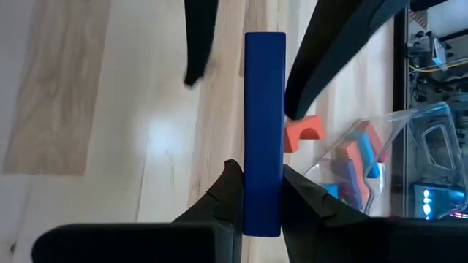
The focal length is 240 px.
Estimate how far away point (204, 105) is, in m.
0.240
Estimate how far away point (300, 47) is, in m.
0.099
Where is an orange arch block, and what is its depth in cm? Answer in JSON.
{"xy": [303, 133], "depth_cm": 29.1}
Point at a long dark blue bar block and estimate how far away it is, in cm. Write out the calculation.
Pixel: (264, 131)
Endpoints: (263, 237), (265, 32)
Span in the image = sqrt((265 - 263)^2 + (237 - 32)^2) = 205 px
Physical span ≈ 7.5 cm
Distance from the camera = focal length * physical span / span in the image = 240 * 7.5 / 205 = 8.8 cm
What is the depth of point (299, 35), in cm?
32.5
